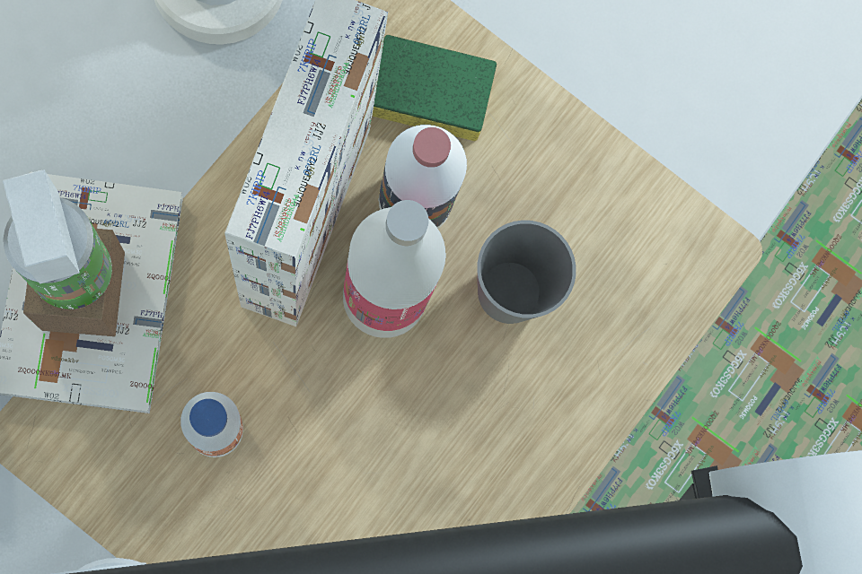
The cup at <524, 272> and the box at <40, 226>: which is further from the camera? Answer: The cup sits farther back.
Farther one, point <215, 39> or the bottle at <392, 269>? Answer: Point <215, 39>, by depth.
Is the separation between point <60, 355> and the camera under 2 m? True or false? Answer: true
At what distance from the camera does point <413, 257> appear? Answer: Looks like 1.14 m.
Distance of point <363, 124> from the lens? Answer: Roughly 1.28 m from the viewpoint.
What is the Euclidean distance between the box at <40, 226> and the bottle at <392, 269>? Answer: That's roughly 0.26 m.
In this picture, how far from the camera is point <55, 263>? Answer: Roughly 1.07 m from the viewpoint.
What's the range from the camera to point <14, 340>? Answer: Somewhere near 1.32 m.
